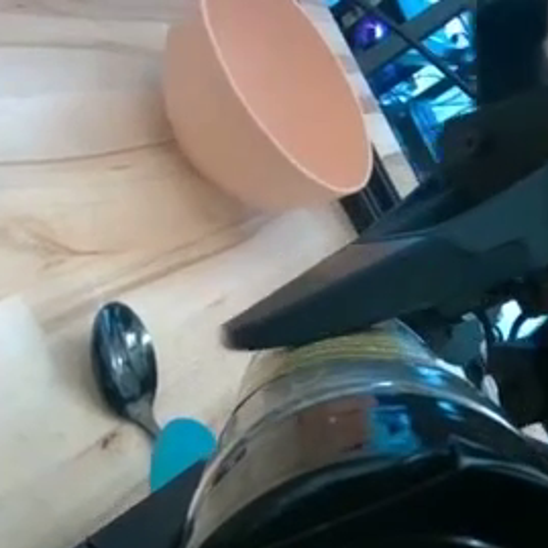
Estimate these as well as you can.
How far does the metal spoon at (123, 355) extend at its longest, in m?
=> Roughly 0.051 m.
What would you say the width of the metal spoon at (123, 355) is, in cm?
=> Roughly 2.7 cm.
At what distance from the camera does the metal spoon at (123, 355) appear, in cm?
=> Roughly 28.5 cm.
